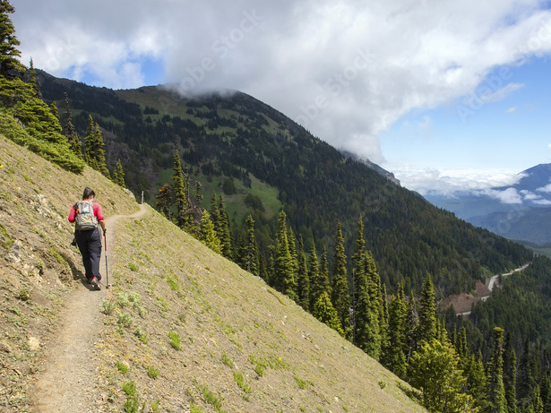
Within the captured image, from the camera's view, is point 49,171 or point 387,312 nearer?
point 49,171

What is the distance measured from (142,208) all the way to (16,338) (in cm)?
3004

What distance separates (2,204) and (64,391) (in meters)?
8.71

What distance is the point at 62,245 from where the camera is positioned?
43.9ft

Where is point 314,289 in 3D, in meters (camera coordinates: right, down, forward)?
(7.43, 16.66, 69.61)

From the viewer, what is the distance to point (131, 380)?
24.9ft

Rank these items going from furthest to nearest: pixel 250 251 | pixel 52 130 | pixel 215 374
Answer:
1. pixel 250 251
2. pixel 52 130
3. pixel 215 374

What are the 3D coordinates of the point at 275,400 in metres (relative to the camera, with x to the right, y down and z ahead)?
(-0.01, 6.87, 12.10)

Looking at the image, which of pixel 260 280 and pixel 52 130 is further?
pixel 260 280

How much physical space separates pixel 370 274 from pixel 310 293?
40.8 feet

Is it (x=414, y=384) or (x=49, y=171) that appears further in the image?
(x=414, y=384)

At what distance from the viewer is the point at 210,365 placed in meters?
10.9

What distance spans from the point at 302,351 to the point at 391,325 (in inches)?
2003

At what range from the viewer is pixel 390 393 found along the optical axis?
2653 cm

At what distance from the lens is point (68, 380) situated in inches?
271

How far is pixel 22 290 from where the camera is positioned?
8.89 m

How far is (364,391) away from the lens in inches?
850

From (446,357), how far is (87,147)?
239ft

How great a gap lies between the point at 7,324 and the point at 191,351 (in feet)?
16.7

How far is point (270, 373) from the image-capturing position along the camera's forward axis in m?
14.1

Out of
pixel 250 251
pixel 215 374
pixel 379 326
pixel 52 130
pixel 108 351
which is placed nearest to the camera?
pixel 108 351

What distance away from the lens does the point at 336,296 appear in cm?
6657

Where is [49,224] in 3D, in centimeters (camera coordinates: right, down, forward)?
(-908, 79, 1415)
